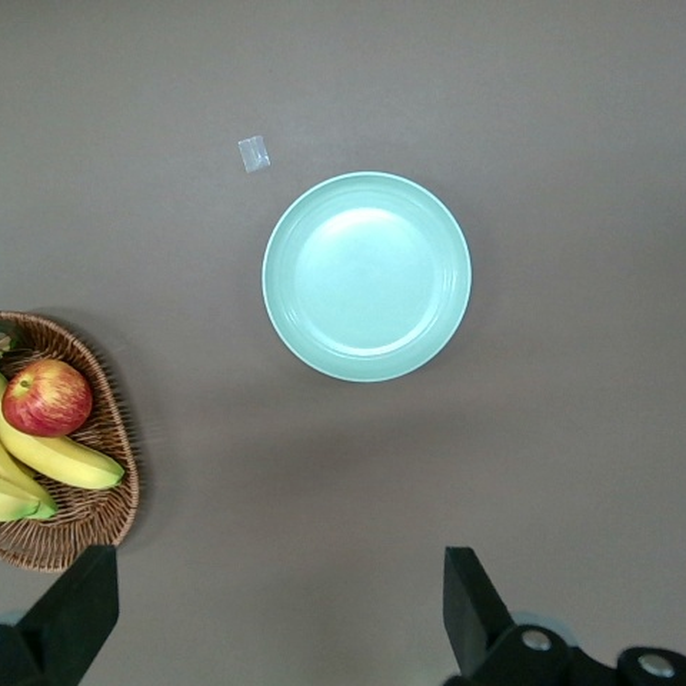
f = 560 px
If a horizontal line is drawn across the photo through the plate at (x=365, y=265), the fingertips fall below it.
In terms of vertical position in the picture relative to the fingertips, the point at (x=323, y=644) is further down.
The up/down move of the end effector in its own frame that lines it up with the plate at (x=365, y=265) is 11.0 cm up.
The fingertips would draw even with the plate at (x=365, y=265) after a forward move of 38.5 cm.
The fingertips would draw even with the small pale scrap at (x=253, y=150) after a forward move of 38.1 cm.
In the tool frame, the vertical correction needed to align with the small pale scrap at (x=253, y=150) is 21.8 cm up.
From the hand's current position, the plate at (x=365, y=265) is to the right.
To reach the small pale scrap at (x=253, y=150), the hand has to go left.
